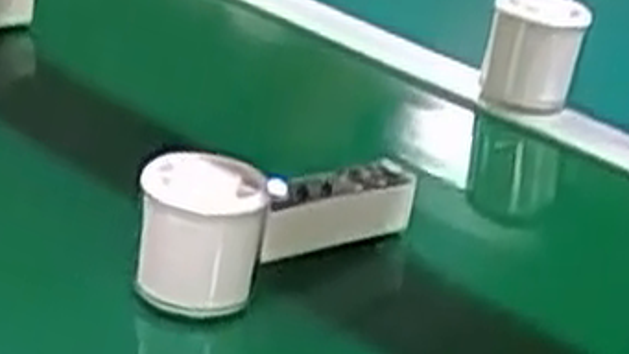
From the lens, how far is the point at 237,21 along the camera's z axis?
1.137 meters

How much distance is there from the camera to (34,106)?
98.1cm

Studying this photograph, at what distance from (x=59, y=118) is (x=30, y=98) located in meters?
0.048

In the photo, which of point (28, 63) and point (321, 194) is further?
point (28, 63)

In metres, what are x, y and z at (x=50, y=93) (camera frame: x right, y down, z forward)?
(-0.179, -0.057, 0.950)

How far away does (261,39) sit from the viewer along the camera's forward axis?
1.127 meters

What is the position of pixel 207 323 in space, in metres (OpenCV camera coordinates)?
(-0.049, 0.067, 0.639)

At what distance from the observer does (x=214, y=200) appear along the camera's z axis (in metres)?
0.639

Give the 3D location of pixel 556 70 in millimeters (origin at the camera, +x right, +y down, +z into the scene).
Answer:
(147, -64, 865)

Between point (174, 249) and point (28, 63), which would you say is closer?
point (174, 249)

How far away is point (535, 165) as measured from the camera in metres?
0.851

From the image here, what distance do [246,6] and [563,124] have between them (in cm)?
29.7

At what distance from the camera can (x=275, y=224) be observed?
672 mm

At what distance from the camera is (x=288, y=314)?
2.202 ft

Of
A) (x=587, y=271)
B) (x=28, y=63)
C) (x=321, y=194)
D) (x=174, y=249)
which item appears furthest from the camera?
(x=28, y=63)

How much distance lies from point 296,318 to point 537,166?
9.53 inches

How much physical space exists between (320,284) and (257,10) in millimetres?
418

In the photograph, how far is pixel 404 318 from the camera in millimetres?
724

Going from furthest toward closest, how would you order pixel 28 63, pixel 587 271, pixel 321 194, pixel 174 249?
pixel 28 63 → pixel 587 271 → pixel 321 194 → pixel 174 249

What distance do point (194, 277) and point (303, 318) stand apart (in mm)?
71

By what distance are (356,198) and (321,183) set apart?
0.072 ft

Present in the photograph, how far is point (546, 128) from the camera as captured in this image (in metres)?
0.897
